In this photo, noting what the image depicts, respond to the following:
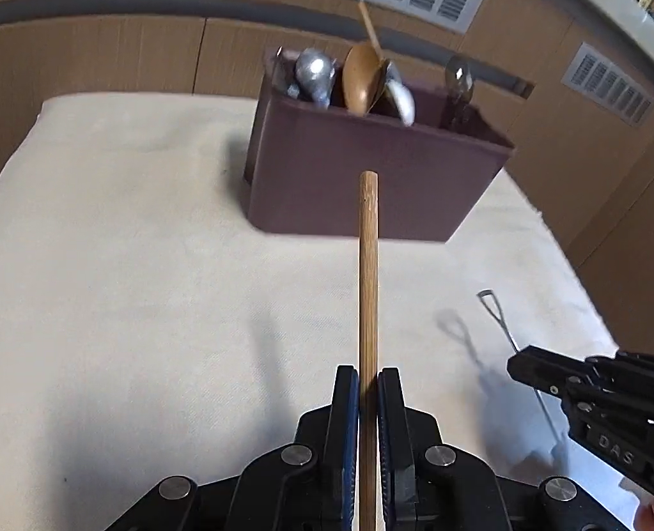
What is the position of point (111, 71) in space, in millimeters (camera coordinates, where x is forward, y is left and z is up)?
(338, 235, 205)

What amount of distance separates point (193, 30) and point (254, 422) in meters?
0.37

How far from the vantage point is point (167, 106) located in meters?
0.36

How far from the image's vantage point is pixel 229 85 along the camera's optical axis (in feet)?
1.29

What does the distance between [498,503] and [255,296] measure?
20.0cm

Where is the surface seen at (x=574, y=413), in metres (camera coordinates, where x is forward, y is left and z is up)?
(0.158, -0.122, -0.075)

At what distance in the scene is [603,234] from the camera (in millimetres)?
741

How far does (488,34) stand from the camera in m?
0.40

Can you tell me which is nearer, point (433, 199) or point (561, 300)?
point (433, 199)

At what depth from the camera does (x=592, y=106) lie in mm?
511

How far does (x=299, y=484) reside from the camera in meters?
0.07

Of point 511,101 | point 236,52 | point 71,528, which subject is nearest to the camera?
point 71,528

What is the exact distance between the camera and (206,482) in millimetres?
160

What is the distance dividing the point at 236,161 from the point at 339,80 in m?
0.11

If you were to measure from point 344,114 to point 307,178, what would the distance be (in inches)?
1.99

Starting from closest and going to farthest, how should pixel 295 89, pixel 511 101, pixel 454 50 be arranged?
pixel 295 89 < pixel 454 50 < pixel 511 101

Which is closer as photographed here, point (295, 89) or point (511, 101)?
point (295, 89)

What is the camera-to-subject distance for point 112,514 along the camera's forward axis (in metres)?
0.13

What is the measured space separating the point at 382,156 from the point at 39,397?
24.8 centimetres

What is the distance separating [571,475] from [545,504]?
8.65 inches

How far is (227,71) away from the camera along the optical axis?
0.38 metres

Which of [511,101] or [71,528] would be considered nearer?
[71,528]

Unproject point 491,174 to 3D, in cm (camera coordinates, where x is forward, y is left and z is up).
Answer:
(27.9, -12.5, 7.1)
